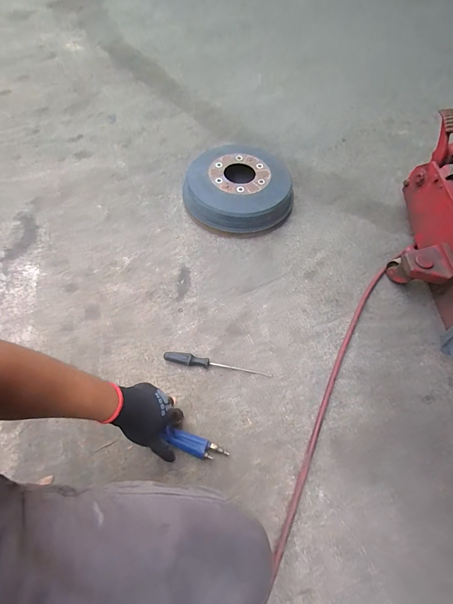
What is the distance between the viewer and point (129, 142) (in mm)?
1149

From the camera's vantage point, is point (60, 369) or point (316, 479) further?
point (316, 479)

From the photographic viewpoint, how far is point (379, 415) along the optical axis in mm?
679

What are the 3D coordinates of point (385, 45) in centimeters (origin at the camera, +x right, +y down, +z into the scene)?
(75.1, -121.1, 156.2)

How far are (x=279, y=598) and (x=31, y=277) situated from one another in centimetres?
87.1

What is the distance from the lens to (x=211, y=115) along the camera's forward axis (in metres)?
1.220

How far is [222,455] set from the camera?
0.624 meters

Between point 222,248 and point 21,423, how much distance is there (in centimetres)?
62.5

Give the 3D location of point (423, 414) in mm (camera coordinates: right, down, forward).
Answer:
(422, 242, 683)

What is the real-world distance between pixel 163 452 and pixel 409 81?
1.691m

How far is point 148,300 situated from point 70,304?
0.191 metres

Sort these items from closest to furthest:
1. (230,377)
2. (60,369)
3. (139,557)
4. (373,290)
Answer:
(139,557) < (60,369) < (230,377) < (373,290)

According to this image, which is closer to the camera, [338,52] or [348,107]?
[348,107]

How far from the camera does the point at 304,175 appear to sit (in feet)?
3.506

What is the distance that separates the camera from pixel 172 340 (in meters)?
0.755

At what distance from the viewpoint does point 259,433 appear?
65.4 cm

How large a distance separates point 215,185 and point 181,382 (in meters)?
0.562

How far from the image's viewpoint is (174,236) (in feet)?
3.042

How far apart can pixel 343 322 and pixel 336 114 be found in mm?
894

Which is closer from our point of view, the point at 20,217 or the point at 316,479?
the point at 316,479

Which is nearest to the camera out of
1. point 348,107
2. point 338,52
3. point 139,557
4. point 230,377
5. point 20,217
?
point 139,557

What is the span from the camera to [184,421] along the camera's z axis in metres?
0.661

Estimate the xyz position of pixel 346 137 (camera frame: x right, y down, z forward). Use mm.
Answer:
(430, -586, 1171)
